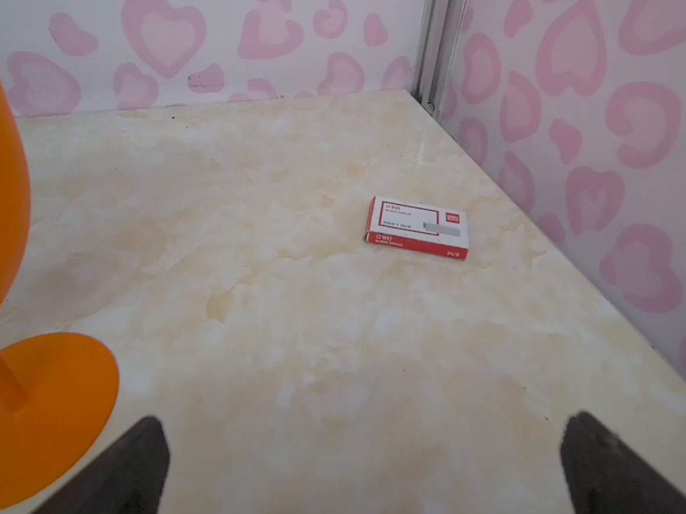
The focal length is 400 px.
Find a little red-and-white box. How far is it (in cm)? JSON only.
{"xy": [417, 229], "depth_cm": 28.0}
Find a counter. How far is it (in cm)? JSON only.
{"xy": [351, 346], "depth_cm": 22.1}
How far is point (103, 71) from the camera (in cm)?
38.8
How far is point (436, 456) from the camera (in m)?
0.184
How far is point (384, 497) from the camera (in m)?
0.170
